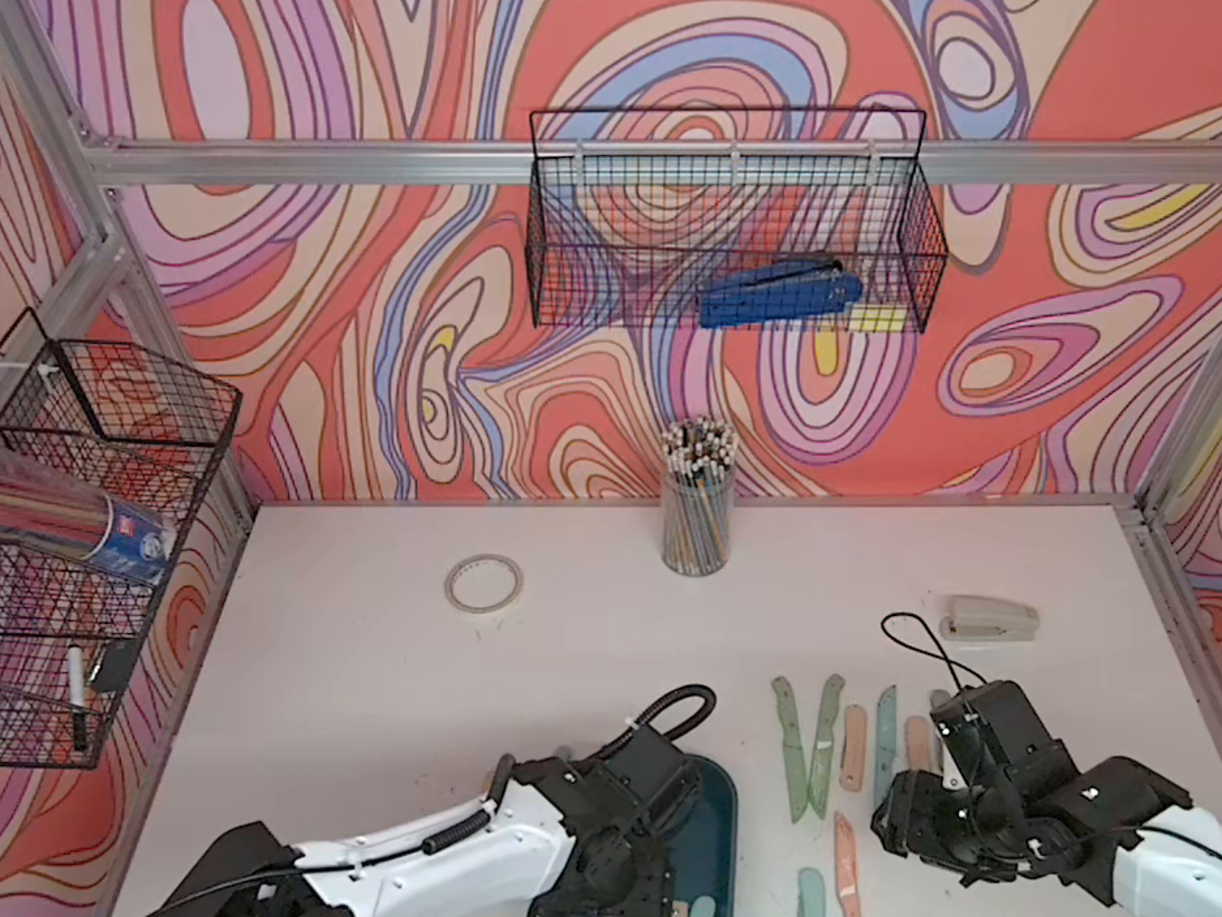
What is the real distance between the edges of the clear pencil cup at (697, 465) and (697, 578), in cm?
16.2
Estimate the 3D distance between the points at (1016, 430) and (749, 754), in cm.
54.6
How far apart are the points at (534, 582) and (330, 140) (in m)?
0.51
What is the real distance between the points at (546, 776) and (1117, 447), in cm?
93.6
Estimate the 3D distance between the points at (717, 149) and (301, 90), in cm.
38.7
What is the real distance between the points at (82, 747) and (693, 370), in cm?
72.9
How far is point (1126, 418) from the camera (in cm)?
118.7
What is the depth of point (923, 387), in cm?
114.2
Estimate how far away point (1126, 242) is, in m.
1.01
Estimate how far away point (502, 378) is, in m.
1.14
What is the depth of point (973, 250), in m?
1.01
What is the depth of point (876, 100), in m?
0.91
